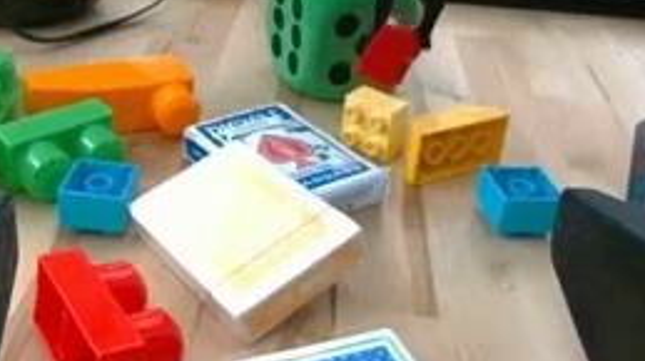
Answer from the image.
> If the photo were flipped upside down, which of the orange block at (143, 85) or the blue block at (98, 185) would end up nearer the top edge?
The blue block
> A robot reported the red block at (115, 339) as the more distant object compared with the orange block at (143, 85). Was that report accurate?
No
> If the camera's near clipping plane were pushed steadily outward, which of the orange block at (143, 85) or the red block at (115, 339) would get clipped first?
The red block
> Which half of the photo would you search to find the red block at (115, 339), right or left?
Left
> Suppose a robot drags the orange block at (143, 85) a little to the right. Relative to the image, is that away from the centre or toward the centre?
Toward the centre
> In OpenGL-style texture coordinates with v = 0 at the bottom of the image, which has the greater v, the red block at (115, 339) or the orange block at (143, 85)?
The orange block
